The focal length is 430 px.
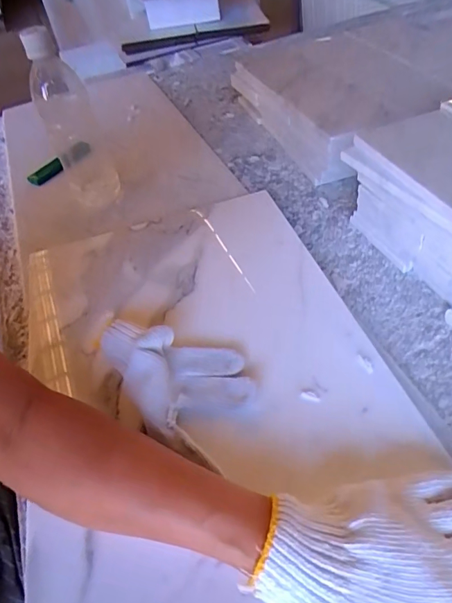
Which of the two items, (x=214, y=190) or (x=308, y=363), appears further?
(x=214, y=190)

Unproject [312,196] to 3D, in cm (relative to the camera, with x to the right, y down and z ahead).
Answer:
(11.6, -14.1, 58.0)

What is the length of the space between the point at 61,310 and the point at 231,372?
21.3cm

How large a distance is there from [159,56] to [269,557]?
2559mm

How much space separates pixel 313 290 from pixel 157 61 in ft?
7.664

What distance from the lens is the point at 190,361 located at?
14.98 inches

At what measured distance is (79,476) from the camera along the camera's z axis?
282 mm

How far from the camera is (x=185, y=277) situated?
0.470m

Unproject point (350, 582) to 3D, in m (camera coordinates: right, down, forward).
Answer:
(0.066, 0.150, 0.231)

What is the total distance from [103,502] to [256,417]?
0.129m

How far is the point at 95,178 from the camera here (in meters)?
0.625

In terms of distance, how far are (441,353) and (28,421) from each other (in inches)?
13.64

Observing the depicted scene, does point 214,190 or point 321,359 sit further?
point 214,190

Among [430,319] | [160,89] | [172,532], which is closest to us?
[172,532]

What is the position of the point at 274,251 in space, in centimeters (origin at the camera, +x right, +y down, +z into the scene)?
(5.6, -5.7, 50.2)

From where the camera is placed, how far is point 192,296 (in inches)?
18.06

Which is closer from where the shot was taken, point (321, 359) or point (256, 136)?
point (321, 359)

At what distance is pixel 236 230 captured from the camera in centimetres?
53.9

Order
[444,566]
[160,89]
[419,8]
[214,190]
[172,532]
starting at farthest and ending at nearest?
[419,8] > [160,89] > [214,190] > [172,532] > [444,566]

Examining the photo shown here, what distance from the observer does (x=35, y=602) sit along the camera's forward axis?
282 millimetres

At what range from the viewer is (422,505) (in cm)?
26.9

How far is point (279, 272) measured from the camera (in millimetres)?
474

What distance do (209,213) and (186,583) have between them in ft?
1.359
